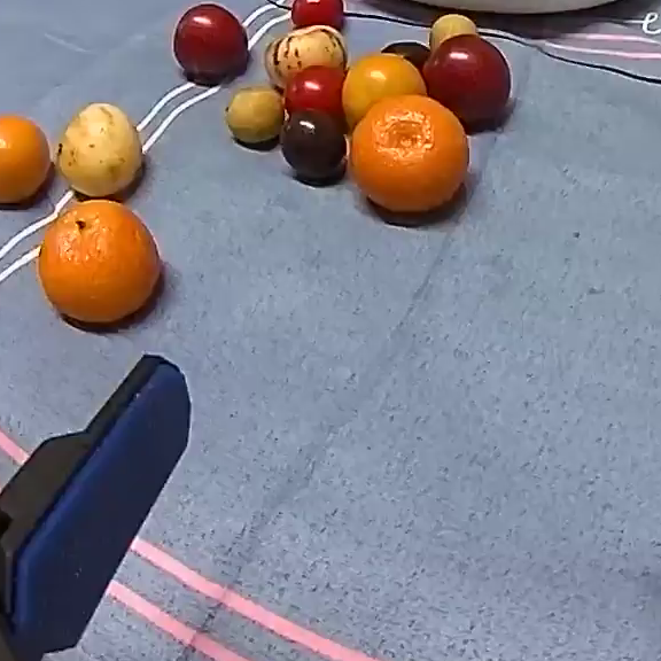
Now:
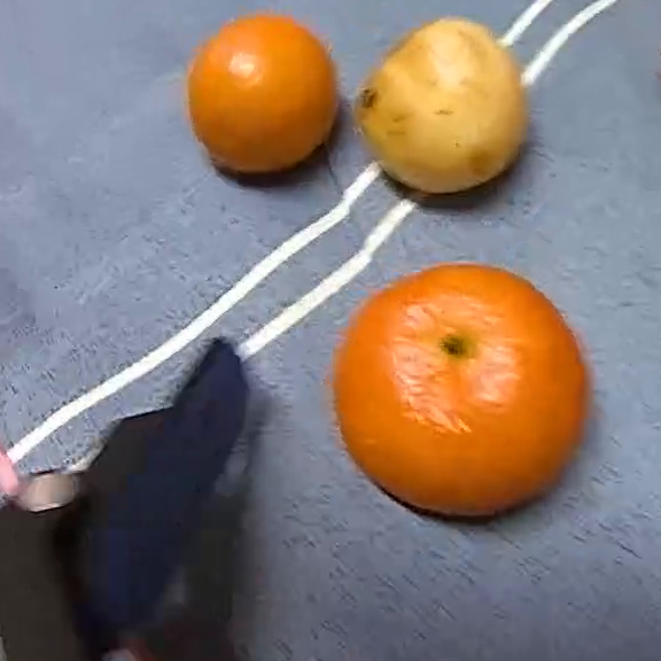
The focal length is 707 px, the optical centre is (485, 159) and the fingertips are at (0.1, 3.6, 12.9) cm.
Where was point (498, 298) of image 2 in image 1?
[103, 209]
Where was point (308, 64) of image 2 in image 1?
[32, 138]
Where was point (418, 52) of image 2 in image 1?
[79, 121]
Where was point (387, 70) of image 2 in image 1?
[66, 133]
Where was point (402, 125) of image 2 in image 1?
[73, 157]
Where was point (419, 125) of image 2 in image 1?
[81, 155]
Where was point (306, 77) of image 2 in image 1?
[32, 144]
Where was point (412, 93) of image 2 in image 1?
[77, 140]
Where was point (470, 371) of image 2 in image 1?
[89, 234]
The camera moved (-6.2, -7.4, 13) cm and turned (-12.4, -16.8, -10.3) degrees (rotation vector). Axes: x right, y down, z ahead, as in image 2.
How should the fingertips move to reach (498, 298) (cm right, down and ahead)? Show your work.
In image 1: (103, 209)
Lens distortion: significant, but it mostly cancels in the depth
With the camera's turn undone = (103, 209) rotated by (12.4, 16.8, 10.3) degrees = (346, 12)
Disparity in y = 12 - 298 = -286 px
Pixels from centre = 12 - 159 = -147 px
Depth = (focal length * move down - pixels from centre * move ahead) / disparity = (707 * (-7.4) - (-147) * 13) / (-286) = (-5231.8 - (-1911)) / (-286) = -3320.8 / (-286) = 11.6 cm
Right of the camera = (x - centre x) * depth / focal length = (498 - 485) * 11.6 / 707 = 0.2 cm
Down from the camera = (y - centre y) * depth / focal length = (298 - 159) * 11.6 / 707 = 2.3 cm
From the fingertips = (right, down, depth) - fingertips = (0.2, 2.3, 11.6) - (0.1, 3.6, 12.9) = (0.1, -1.3, -1.3) cm
Between the fingers? maybe
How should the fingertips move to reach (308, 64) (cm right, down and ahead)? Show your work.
In image 1: (32, 138)
Lens distortion: too large to triangulate
Depth by eye: about 15.6 cm
Right of the camera = (x - centre x) * depth / focal length = (308 - 485) * 15.6 / 707 = -3.9 cm
Down from the camera = (y - centre y) * depth / focal length = (64 - 159) * 15.6 / 707 = -2.1 cm
From the fingertips = (right, down, depth) - fingertips = (-3.9, -2.1, 15.6) - (0.1, 3.6, 12.9) = (-4.0, -5.7, 2.7) cm
Between the fingers? no
